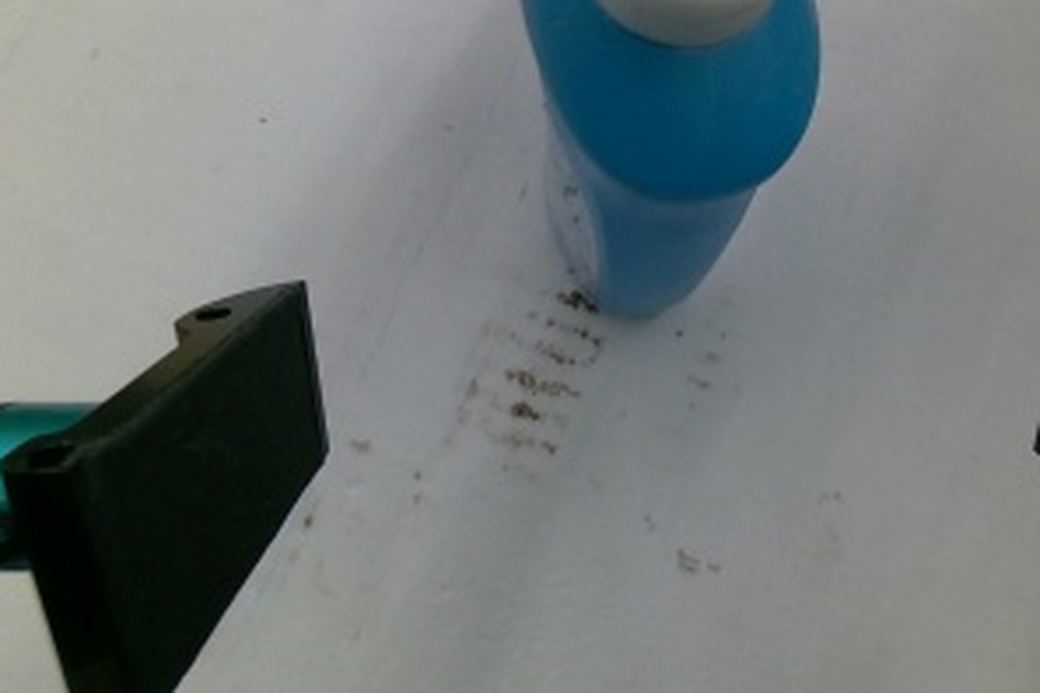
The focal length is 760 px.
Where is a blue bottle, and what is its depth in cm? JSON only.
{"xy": [667, 1], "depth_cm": 10.6}
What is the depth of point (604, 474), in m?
0.28
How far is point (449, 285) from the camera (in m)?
0.28
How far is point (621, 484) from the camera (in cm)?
27.8
